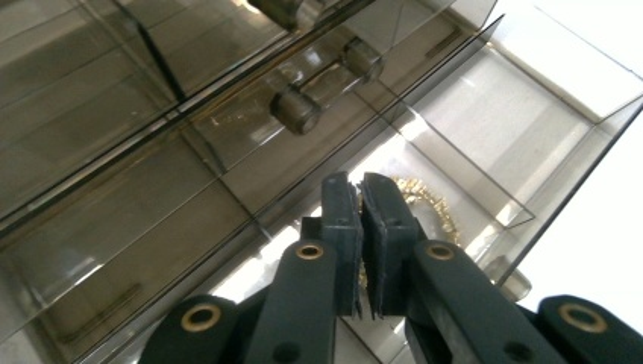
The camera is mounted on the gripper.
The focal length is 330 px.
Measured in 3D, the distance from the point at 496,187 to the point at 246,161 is 10.4 cm.
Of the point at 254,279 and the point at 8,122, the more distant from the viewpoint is the point at 8,122.
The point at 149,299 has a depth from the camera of 11.4 cm.
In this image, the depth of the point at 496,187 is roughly 13.6 cm.
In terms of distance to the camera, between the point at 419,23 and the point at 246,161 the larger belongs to the point at 246,161.
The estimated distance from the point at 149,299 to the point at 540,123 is 17.8 cm.
